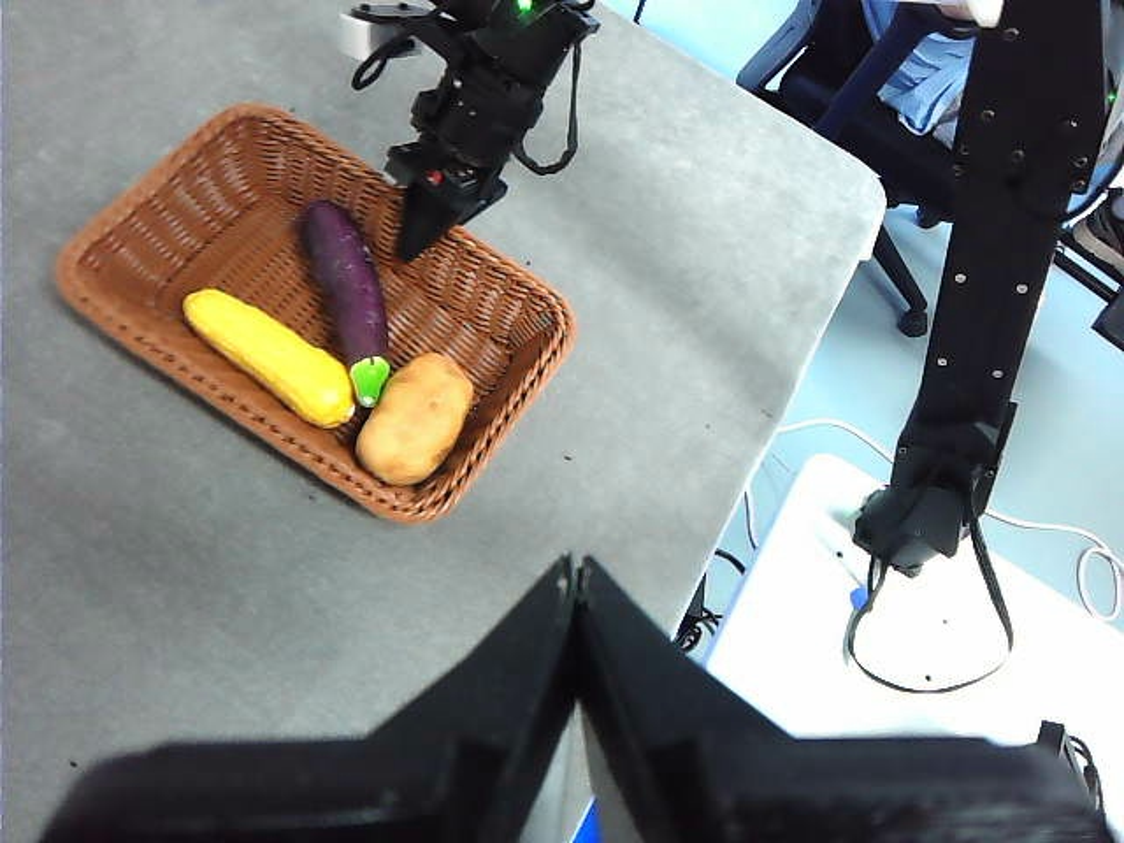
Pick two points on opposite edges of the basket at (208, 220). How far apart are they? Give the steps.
Real span ≈ 30.2 cm
Opposite edges: (137, 183), (508, 431)
Span in pixels = sqrt((508 - 137)^2 + (431 - 183)^2) = 446 px
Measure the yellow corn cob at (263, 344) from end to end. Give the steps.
Real span ≈ 13.2 cm
Opposite edges: (196, 291), (352, 414)
Span in pixels = sqrt((352 - 196)^2 + (414 - 291)^2) = 199 px
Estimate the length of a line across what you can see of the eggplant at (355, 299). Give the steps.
Real span ≈ 3.8 cm
Opposite edges: (330, 308), (382, 290)
Span in pixels = sqrt((382 - 330)^2 + (308 - 290)^2) = 55 px
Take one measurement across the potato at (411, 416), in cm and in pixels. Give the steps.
Real span ≈ 5.4 cm
Opposite edges: (380, 399), (454, 440)
Span in pixels = sqrt((454 - 380)^2 + (440 - 399)^2) = 85 px
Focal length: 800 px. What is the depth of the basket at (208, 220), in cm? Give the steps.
Depth = focal length * real span / span in pixels = 800 * 30.2 / 446 = 54.2 cm
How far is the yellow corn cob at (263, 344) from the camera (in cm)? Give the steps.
Depth = focal length * real span / span in pixels = 800 * 13.2 / 199 = 53.1 cm
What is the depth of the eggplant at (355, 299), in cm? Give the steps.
Depth = focal length * real span / span in pixels = 800 * 3.8 / 55 = 55.3 cm
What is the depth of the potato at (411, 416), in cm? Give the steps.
Depth = focal length * real span / span in pixels = 800 * 5.4 / 85 = 50.8 cm
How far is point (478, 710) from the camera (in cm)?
8.3
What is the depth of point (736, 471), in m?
0.630
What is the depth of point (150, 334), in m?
0.495
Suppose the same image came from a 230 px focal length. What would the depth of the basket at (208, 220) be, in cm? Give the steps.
Depth = focal length * real span / span in pixels = 230 * 30.2 / 446 = 15.6 cm
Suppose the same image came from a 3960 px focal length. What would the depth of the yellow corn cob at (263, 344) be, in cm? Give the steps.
Depth = focal length * real span / span in pixels = 3960 * 13.2 / 199 = 262.7 cm
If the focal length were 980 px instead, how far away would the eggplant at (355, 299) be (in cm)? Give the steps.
Depth = focal length * real span / span in pixels = 980 * 3.8 / 55 = 67.7 cm
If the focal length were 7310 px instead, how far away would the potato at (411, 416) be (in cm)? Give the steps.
Depth = focal length * real span / span in pixels = 7310 * 5.4 / 85 = 464.4 cm
